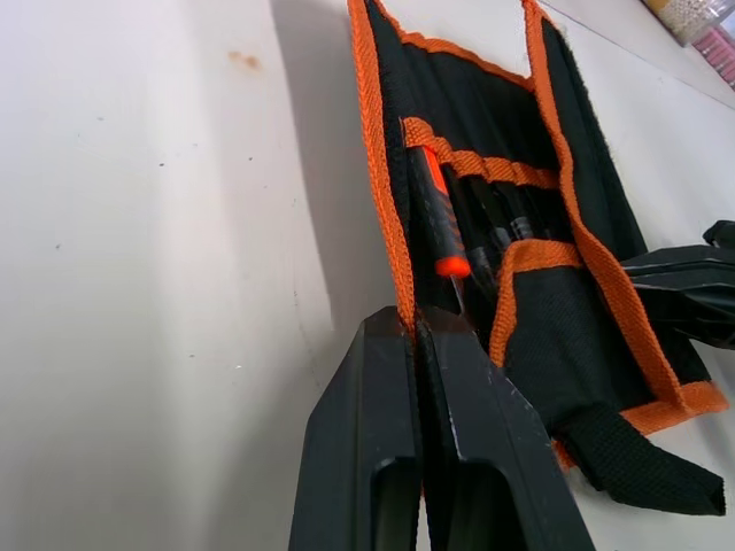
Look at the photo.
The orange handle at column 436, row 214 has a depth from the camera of 118 mm.
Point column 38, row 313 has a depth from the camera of 81 mm.
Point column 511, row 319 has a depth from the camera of 125 mm.
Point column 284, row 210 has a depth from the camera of 118 mm.
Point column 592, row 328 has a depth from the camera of 142 mm.
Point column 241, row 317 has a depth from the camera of 100 mm.
